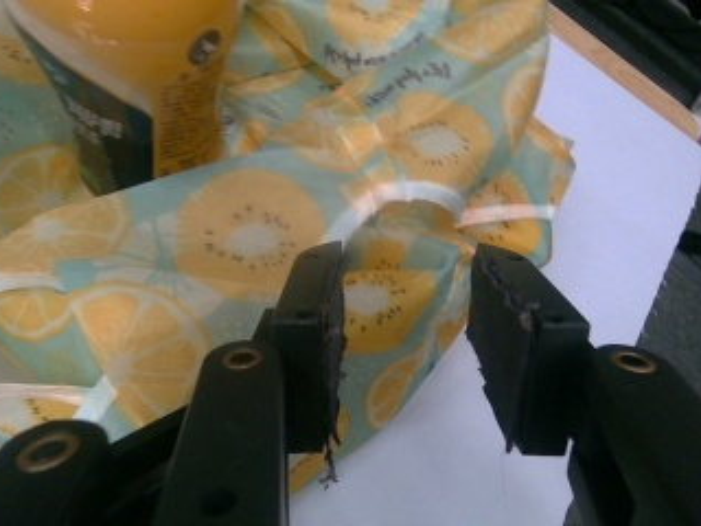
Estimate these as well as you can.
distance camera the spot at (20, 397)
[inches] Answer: The camera is 5.6 inches from the spot at (20, 397).
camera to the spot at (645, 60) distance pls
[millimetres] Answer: Around 1441 millimetres.
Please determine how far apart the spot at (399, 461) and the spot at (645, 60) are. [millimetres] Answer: Roughly 1681 millimetres.
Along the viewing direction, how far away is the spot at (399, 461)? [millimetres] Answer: Somewhere near 205 millimetres.
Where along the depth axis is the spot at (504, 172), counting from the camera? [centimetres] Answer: The camera is 20.6 centimetres from the spot at (504, 172).
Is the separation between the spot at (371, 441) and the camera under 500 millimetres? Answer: yes
